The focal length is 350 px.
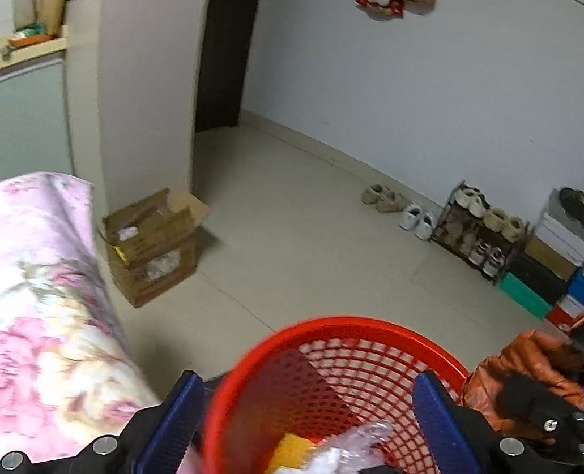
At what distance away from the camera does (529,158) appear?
1341 mm

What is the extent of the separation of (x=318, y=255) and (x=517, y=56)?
4.287ft

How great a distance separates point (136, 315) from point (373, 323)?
940mm

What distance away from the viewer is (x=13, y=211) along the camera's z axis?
26.5cm

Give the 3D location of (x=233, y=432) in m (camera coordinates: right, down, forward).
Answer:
(-0.038, 0.119, 0.189)

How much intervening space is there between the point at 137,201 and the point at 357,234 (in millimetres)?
926

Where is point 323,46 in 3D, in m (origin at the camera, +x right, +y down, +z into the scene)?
(0.165, -1.112, 1.796)

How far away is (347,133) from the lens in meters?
1.964

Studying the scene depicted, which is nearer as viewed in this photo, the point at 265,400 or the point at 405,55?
the point at 265,400

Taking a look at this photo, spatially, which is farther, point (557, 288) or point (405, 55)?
point (405, 55)

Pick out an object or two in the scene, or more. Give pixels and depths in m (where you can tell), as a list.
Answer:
- red mesh basket (351, 343)
- shoe rack (481, 235): 1.438 m
- open cardboard box (152, 246): 0.959 m

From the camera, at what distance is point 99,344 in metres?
0.186

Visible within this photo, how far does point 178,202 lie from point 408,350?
976 mm

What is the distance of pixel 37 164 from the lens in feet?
2.935

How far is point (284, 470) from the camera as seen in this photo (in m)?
0.255

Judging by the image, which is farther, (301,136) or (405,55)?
(301,136)

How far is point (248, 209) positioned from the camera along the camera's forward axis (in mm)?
1532

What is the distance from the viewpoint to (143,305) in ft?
3.377
